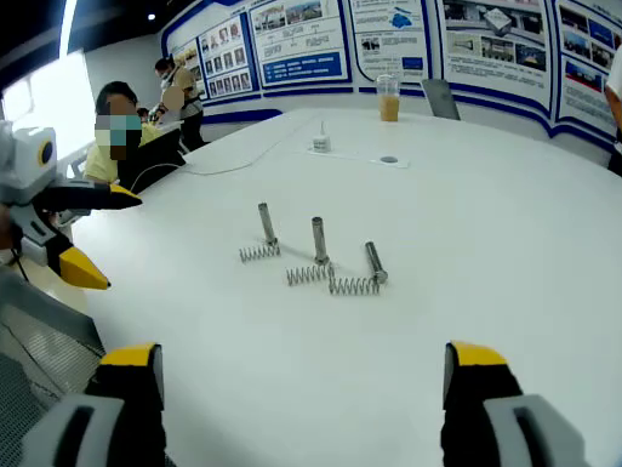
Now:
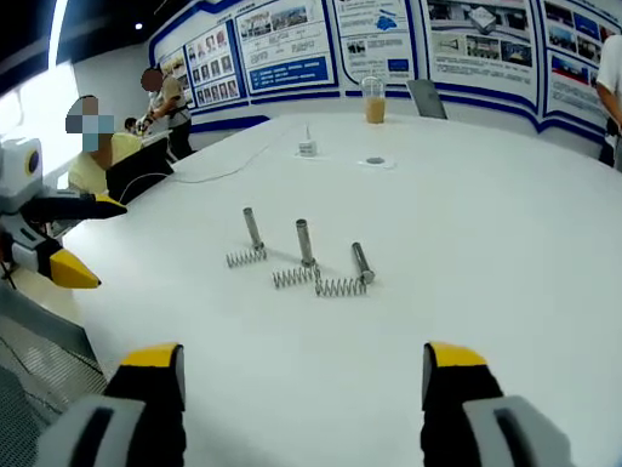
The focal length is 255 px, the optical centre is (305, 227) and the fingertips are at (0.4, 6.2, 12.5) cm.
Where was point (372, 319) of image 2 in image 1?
[385, 319]
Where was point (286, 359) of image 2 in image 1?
[297, 357]
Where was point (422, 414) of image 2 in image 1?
[443, 413]
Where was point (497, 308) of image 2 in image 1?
[508, 310]
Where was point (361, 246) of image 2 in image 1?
[374, 245]
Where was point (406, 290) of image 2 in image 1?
[418, 290]
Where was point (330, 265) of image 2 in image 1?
[343, 263]
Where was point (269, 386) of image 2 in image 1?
[279, 383]
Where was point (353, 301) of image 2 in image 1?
[365, 300]
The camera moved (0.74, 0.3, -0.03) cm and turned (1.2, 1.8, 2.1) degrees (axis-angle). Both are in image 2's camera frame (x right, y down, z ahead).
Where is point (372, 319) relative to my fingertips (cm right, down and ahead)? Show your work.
Same point in image 1: (385, 319)
Lens distortion: small
Corrected for the turn = (385, 319) rotated by (-1.2, -1.8, -2.1) degrees = (380, 321)
Disparity in x = 380 - 372 = 8 px, too small to triangulate
Depth ~ 21.9 cm
Right of the camera ~ 6.2 cm
Down from the camera ~ 8.5 cm
Offset = (right, down, depth) - fingertips = (6.2, 8.5, 21.9) - (0.4, 6.2, 12.5) = (5.8, 2.3, 9.4) cm
Between the fingers? no
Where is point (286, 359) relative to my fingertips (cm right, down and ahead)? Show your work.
Same point in image 1: (297, 357)
Lens distortion: too large to triangulate
Depth ~ 19.8 cm
Right of the camera ~ -1.6 cm
Down from the camera ~ 11.4 cm
Offset = (right, down, depth) - fingertips = (-1.6, 11.4, 19.8) - (0.4, 6.2, 12.5) = (-2.0, 5.2, 7.3) cm
Between the fingers? no
